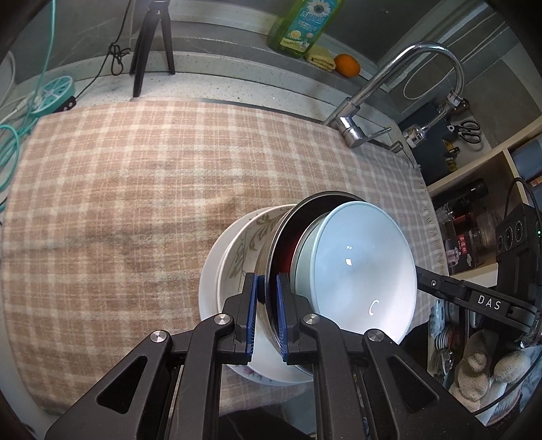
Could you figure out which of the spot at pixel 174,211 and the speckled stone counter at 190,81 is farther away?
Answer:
the speckled stone counter at 190,81
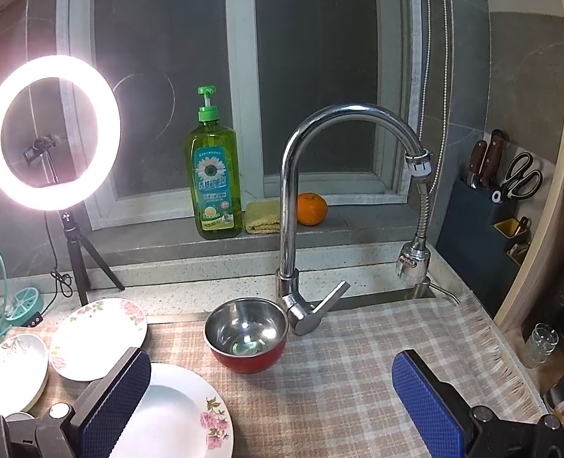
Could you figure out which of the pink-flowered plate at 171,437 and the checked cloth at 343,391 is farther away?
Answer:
the checked cloth
